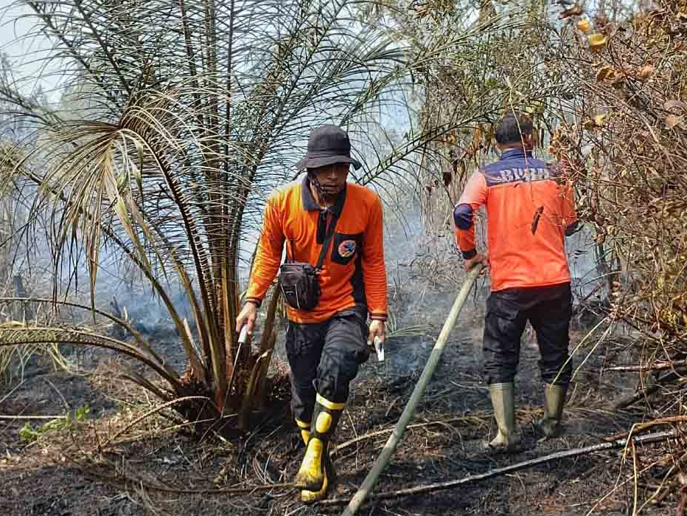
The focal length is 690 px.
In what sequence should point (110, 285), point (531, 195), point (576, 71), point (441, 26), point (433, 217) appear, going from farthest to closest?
point (110, 285) > point (433, 217) > point (441, 26) > point (531, 195) > point (576, 71)

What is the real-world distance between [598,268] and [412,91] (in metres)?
1.85

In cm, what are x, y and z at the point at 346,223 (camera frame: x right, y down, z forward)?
(2, -18, 351)

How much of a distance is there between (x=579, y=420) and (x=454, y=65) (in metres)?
2.42

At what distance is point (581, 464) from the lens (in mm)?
3689

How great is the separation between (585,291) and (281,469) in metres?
4.48

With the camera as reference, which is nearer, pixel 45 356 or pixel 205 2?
pixel 205 2

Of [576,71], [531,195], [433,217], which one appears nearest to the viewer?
[576,71]

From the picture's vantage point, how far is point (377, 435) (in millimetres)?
4288

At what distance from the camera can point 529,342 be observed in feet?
21.5

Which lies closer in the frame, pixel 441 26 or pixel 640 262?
pixel 640 262

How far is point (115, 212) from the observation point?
2834 millimetres

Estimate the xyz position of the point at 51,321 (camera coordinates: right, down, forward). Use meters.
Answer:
(-1.78, 0.39, 4.24)

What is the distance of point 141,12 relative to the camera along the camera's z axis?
403 cm

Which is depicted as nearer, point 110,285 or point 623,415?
point 623,415

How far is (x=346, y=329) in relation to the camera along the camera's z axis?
3.51 m

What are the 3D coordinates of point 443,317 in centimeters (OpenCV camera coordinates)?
(106, 62, 726)

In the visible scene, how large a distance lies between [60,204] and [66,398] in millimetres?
2897

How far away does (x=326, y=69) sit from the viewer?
14.1ft

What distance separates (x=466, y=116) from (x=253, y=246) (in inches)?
63.5

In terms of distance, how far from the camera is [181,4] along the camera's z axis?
405cm

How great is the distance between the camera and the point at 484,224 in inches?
234

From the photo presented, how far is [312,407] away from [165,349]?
4.11 meters
